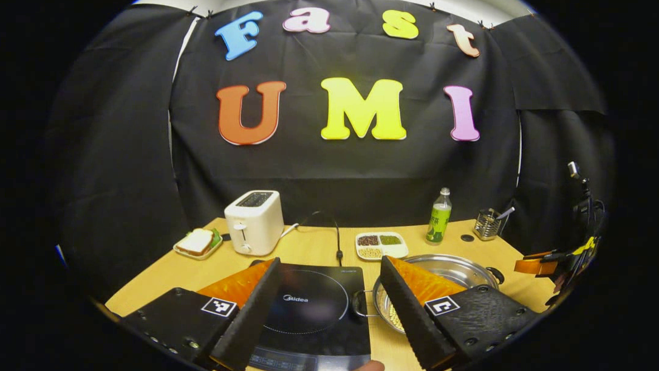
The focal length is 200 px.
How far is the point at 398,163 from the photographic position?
732 mm

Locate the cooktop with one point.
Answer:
(306, 313)

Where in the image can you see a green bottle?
(440, 224)

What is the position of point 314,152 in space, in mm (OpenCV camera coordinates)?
(-56, -141, 734)

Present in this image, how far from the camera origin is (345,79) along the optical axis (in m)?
0.663

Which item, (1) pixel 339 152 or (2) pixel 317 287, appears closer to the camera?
(2) pixel 317 287

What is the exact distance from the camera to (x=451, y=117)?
2.150ft

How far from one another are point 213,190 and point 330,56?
32.49 inches

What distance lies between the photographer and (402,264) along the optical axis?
0.417 feet

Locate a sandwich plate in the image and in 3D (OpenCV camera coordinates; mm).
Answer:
(197,242), at (-385, 193, 447)

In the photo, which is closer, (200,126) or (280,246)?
(280,246)

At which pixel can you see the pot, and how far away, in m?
[452,264], 0.341 m

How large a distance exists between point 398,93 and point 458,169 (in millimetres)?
443

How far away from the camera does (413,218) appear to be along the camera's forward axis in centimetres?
77.6

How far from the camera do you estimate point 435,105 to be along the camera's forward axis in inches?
25.95

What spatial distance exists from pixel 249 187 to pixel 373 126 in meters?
0.571

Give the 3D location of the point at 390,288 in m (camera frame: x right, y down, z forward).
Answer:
(0.041, 0.081, 0.112)

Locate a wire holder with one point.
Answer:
[485, 225]

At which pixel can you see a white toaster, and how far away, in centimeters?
(254, 221), 44.6 centimeters

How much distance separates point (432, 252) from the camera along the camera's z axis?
1.604 ft

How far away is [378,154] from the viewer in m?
0.731

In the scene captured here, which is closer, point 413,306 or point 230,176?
point 413,306

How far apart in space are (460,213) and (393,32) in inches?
39.61
